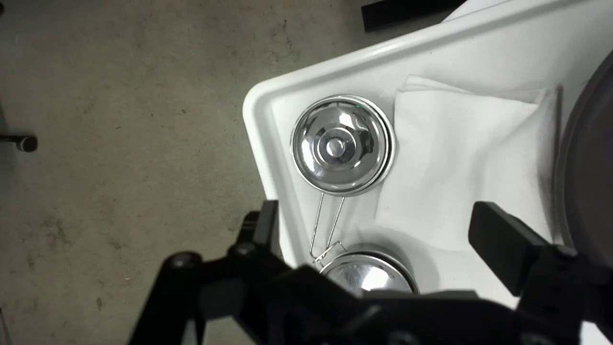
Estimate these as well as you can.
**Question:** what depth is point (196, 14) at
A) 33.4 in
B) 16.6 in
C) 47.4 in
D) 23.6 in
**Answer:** C

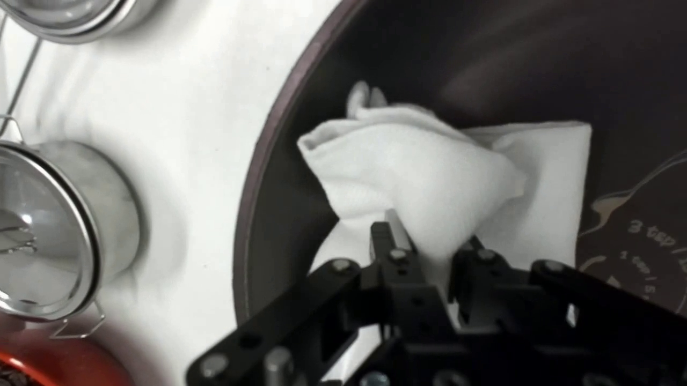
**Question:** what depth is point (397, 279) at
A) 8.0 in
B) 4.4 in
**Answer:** B

